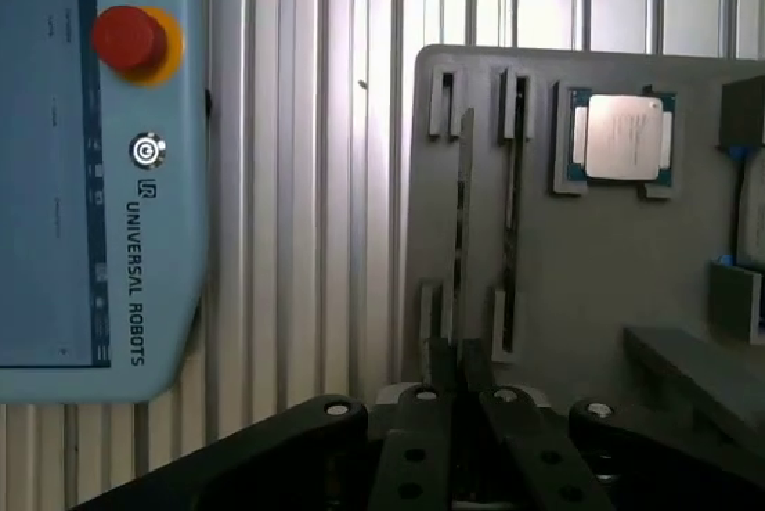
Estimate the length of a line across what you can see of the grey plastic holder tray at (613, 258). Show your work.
True size ≈ 16.9 cm
Edges: (410, 221), (729, 238)
Size in pixels = √((729 - 410)² + (238 - 221)²) = 319 px
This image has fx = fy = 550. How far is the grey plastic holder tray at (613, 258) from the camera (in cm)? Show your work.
Distance = focal length · true size / size in pixels = 550 · 16.9 / 319 = 29.1 cm
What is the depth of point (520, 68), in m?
0.286
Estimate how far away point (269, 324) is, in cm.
30.0
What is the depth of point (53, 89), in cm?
26.3
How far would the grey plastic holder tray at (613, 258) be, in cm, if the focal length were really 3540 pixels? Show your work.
Distance = focal length · true size / size in pixels = 3540 · 16.9 / 319 = 187.5 cm
